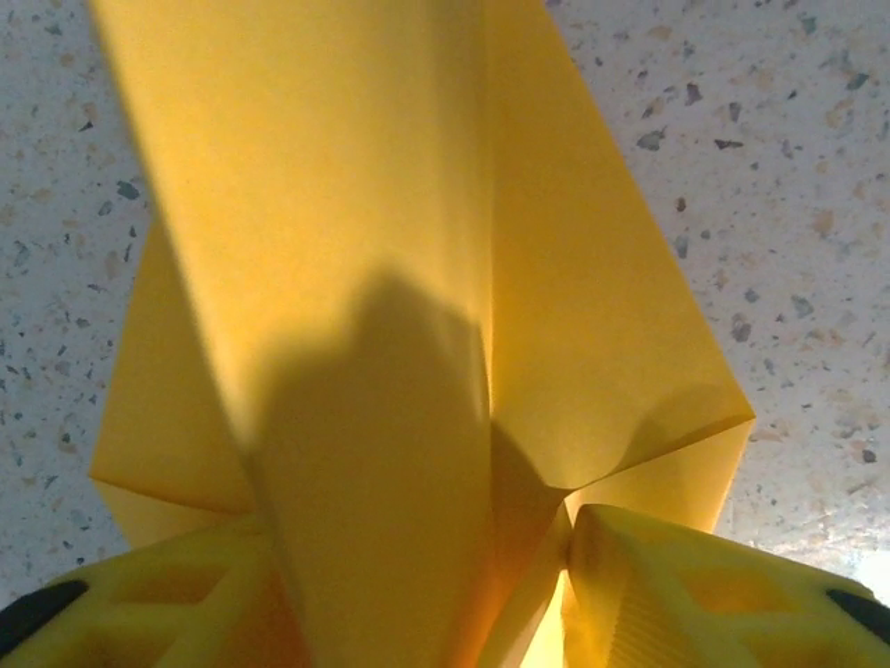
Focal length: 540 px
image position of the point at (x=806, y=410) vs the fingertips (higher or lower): higher
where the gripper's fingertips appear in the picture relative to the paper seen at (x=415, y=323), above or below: below
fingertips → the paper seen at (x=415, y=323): 41 millimeters
